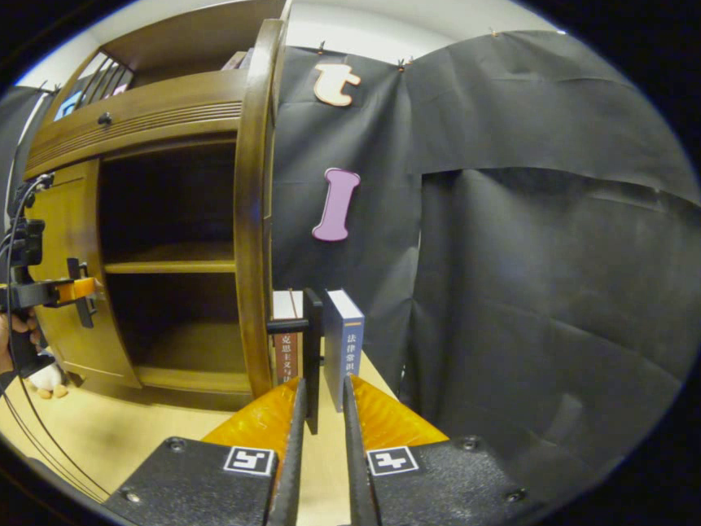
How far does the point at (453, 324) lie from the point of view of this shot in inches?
About 37.5 inches.
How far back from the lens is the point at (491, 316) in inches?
Around 29.8 inches.
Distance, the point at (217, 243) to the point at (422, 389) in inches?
It comes to 45.8 inches.
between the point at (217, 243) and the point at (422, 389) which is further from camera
The point at (422, 389) is further.
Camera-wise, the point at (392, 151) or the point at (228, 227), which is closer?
The closer one is the point at (228, 227).
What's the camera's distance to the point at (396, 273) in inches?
About 50.3 inches.
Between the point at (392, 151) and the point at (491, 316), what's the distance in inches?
roughly 35.3 inches
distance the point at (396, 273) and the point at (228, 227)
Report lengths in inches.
I'd say 34.0 inches.
